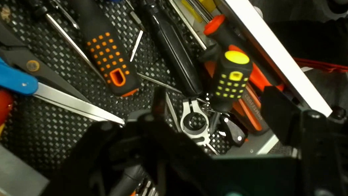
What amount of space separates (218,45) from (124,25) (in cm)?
11.9

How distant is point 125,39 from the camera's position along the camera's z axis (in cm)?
30.4

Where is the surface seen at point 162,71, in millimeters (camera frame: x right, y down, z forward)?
(-14, -34, 319)

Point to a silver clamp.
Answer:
[194, 122]

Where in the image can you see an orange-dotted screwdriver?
(108, 52)

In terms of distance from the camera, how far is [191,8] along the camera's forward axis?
299 mm

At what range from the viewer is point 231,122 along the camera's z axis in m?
0.341

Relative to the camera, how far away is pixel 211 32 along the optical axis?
288 mm

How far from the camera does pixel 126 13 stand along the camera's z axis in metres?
0.300

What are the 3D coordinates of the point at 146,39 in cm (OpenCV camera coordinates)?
(-3.4, -7.5, 30.9)

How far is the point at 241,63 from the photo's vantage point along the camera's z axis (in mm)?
263

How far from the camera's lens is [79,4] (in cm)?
26.3

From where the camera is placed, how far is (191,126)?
33.9 cm
